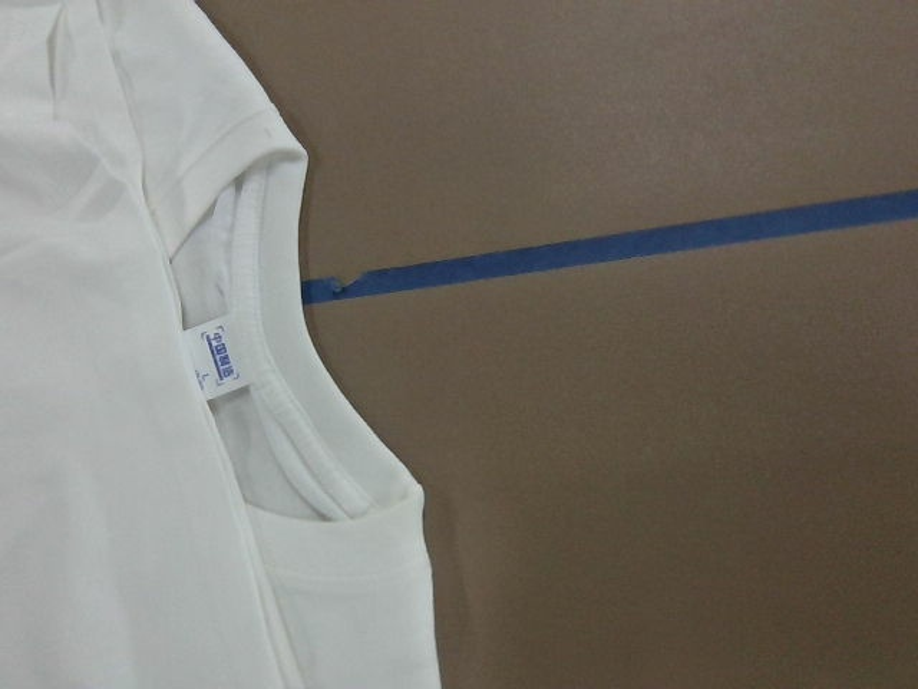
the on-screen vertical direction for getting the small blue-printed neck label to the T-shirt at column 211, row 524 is down
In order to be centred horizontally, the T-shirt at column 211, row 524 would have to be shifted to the right.
